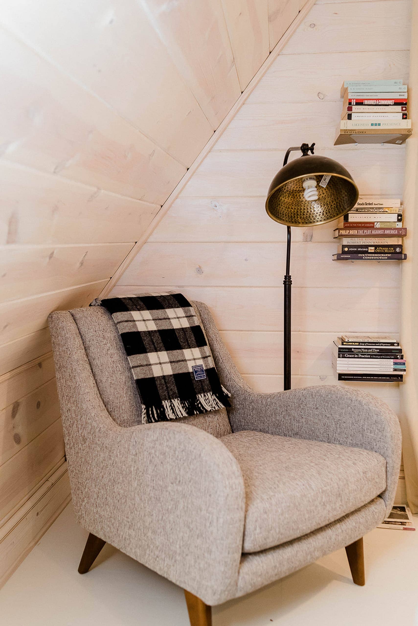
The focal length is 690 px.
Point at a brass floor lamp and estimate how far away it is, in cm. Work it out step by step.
Pixel: (305, 209)
Endpoints: (284, 387), (314, 143)
Apparent size = √((314 − 284)² + (387 − 143)²) = 246 px
True size ≈ 85.5 cm
Depth = focal length × true size / apparent size = 690 × 85.5 / 246 = 239.8 cm
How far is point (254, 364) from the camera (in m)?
2.886
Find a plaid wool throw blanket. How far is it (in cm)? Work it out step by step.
Pixel: (167, 355)
Endpoints: (134, 295), (198, 413)
Apparent size = √((198 − 134)² + (413 − 295)²) = 134 px
True size ≈ 47.7 cm
Depth = focal length × true size / apparent size = 690 × 47.7 / 134 = 245.6 cm
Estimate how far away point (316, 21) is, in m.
2.723
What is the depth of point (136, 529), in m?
1.955
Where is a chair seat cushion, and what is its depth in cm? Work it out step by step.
Pixel: (299, 484)
Endpoints: (246, 491), (385, 474)
Apparent size = √((385 − 246)² + (491 − 474)²) = 140 px
True size ≈ 39.7 cm
Depth = focal length × true size / apparent size = 690 × 39.7 / 140 = 195.7 cm
